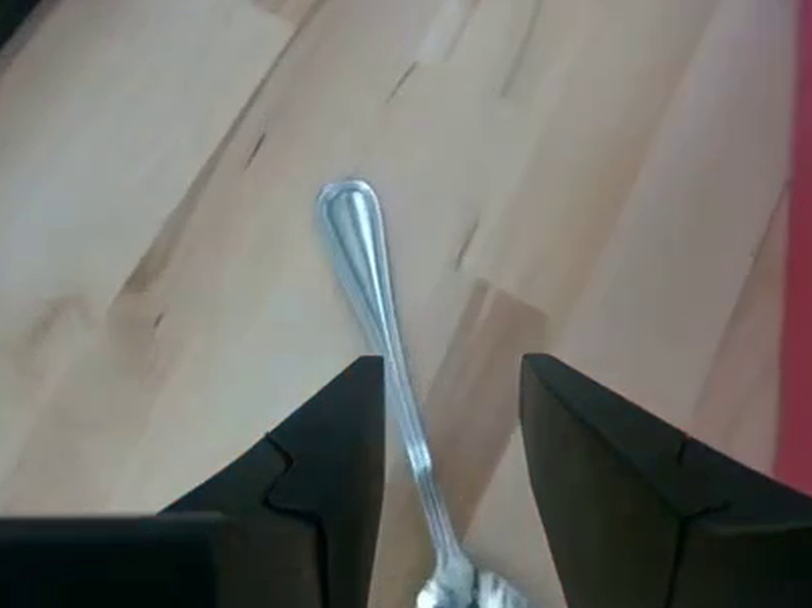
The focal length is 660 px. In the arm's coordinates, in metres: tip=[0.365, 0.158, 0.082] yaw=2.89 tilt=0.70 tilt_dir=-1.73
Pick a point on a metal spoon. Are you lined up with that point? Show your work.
Metal spoon: at (380, 306)
Going straight down, the gripper lands at: (460, 440)
Gap right in the picture ≈ -0.024 m
Gap up in the picture ≈ 0.040 m
Picture right, in the arm's axes = (cos(yaw), sin(yaw)) = (cos(2.89), sin(2.89)) = (-0.969, 0.249)
Picture up, in the arm's axes = (-sin(yaw), cos(yaw)) = (-0.249, -0.969)
Move = gap right * picture right + gap up * picture up = -0.024 * (-0.969, 0.249) + 0.040 * (-0.249, -0.969) = (0.013, -0.045) m
Goal = tip + move = (0.365, 0.158) + (0.013, -0.045) = (0.378, 0.113) m
Length of the move = sqrt(0.013^2 + (-0.045)^2) = 0.047 m
Lined up (within 0.02 m)? 0.047 >= 0.02, so no
